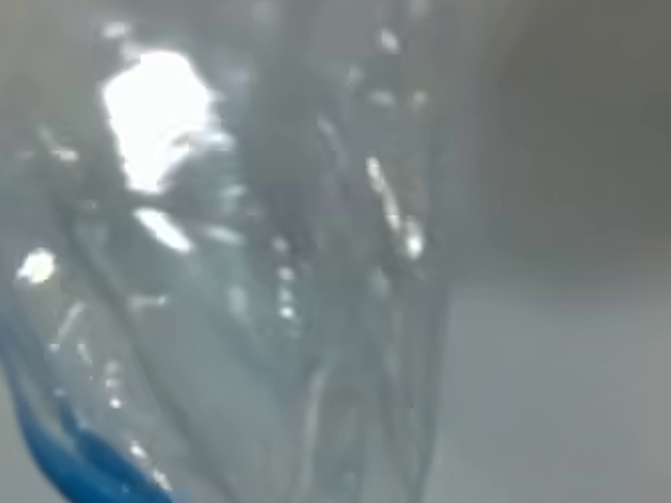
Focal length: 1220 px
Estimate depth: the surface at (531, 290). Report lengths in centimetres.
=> 14.5 cm
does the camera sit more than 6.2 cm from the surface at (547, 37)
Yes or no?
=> yes
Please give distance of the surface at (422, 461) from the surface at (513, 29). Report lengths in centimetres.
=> 6.2 cm
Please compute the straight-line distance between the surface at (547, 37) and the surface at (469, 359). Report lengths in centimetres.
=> 4.3 cm
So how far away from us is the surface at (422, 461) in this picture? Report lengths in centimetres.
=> 16.7 cm
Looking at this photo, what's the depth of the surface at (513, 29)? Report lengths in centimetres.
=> 13.6 cm
